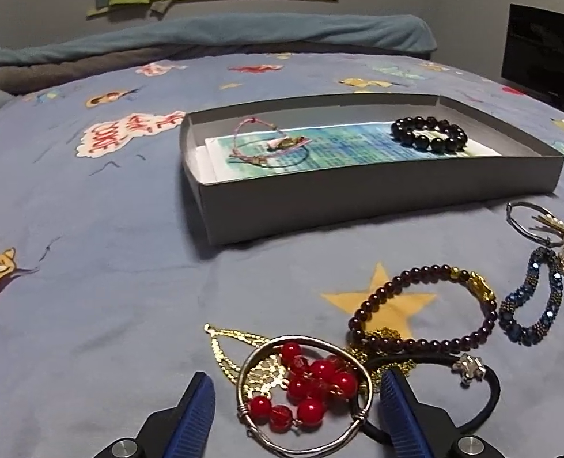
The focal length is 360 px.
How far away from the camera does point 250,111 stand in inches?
13.31

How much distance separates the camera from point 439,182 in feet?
0.662

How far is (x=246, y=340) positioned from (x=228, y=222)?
6.7cm

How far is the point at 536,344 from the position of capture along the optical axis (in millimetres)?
128

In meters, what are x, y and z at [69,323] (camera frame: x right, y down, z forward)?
(-0.096, 0.038, 0.135)

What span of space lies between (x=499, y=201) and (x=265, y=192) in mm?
171

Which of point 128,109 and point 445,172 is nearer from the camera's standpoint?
point 445,172

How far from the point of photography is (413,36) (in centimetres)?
117.6

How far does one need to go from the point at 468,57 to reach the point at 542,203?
2116 mm

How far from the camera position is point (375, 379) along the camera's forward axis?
0.120m

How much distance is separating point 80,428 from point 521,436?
165 mm

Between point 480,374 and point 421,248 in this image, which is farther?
point 421,248

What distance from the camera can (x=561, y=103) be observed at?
118.1 cm

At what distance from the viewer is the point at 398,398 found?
0.090 m

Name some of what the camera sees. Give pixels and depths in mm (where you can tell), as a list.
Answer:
- black bead bracelet [428, 132]
- dark red bead bracelet [419, 310]
- black hair tie [468, 373]
- blue bead bracelet [531, 296]
- grey tray [355, 209]: 196 mm
- pink string bracelet [267, 143]

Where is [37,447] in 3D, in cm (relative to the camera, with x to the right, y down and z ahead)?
(-8.9, 7.1, 8.5)

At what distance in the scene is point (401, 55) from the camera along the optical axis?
119.9 centimetres

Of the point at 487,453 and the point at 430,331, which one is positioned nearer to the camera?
the point at 487,453
